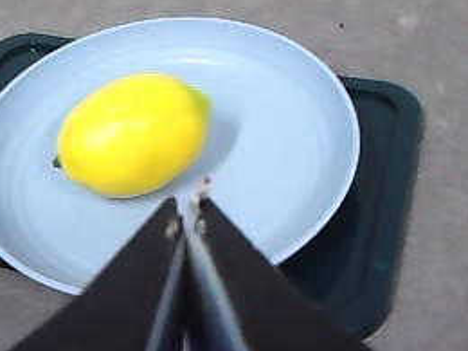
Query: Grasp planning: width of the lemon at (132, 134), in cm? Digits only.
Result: 7.0
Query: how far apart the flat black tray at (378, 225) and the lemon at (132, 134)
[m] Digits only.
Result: 0.126
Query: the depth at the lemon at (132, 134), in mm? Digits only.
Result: 380
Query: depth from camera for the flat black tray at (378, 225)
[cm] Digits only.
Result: 38.8
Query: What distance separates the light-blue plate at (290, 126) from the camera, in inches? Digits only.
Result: 17.0
